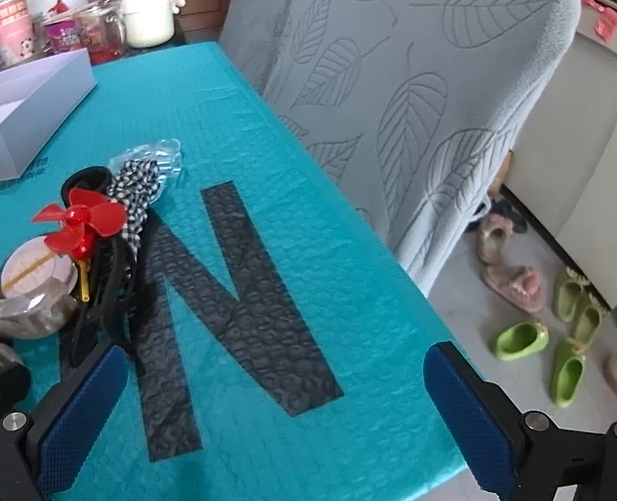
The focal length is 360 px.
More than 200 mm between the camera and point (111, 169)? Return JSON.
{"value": true}
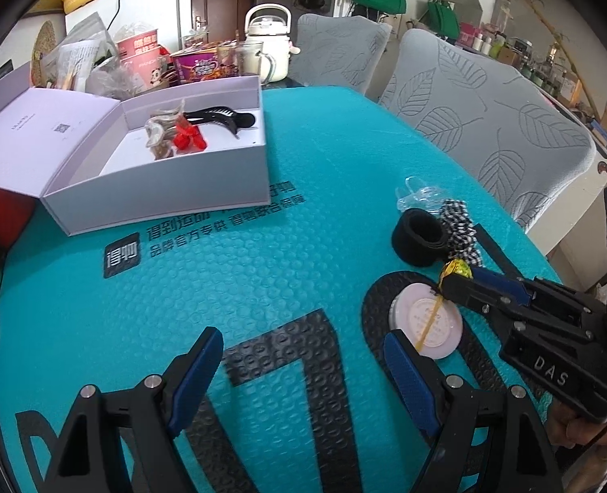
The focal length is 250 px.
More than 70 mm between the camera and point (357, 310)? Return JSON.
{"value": true}
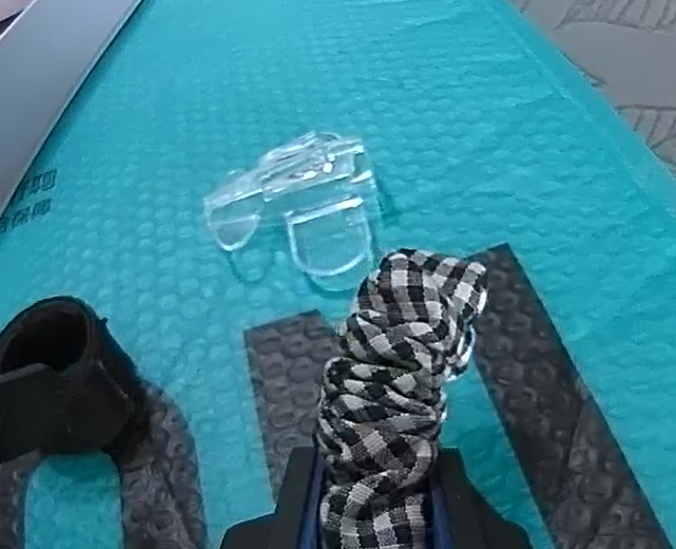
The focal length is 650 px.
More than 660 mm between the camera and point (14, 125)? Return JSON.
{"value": false}
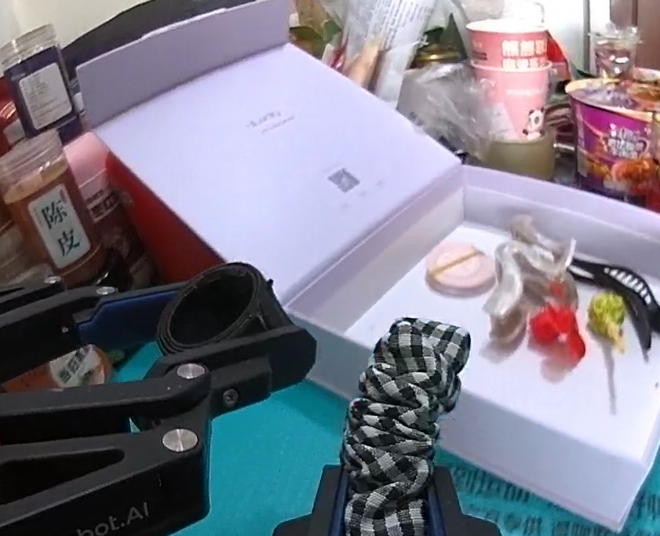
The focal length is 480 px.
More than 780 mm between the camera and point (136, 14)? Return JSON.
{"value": false}
